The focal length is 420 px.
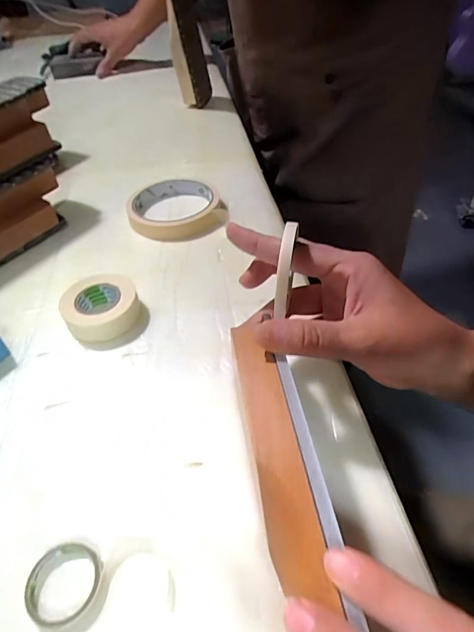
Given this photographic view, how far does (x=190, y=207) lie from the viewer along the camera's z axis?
0.458m

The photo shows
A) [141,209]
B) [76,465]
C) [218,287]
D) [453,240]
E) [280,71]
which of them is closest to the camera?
[76,465]

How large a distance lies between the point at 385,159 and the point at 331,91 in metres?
0.155

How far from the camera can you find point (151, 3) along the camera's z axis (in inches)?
26.15

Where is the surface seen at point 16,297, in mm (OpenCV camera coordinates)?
(-184, -16, 353)

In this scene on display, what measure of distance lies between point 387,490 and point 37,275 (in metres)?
0.321

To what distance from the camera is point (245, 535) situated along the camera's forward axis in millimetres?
217

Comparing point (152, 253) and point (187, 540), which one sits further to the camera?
point (152, 253)

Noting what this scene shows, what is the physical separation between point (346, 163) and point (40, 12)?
96.2 centimetres

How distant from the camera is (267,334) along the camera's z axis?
0.223m

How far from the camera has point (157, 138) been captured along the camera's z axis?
0.559 metres

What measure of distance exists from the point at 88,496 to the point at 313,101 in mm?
552

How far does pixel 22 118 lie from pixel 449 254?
5.085ft

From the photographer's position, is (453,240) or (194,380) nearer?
(194,380)

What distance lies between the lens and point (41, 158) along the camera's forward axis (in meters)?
0.398

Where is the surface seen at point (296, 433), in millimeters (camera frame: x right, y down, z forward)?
(27, 54, 194)

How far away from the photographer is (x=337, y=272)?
235mm

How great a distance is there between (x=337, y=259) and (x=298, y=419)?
0.092 m

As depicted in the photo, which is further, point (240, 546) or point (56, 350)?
point (56, 350)

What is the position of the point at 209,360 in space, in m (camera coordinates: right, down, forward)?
(-0.019, 0.031, 0.293)

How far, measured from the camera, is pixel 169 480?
0.239 meters

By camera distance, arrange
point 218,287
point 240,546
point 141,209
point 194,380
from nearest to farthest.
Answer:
1. point 240,546
2. point 194,380
3. point 218,287
4. point 141,209

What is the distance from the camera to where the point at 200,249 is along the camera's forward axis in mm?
389
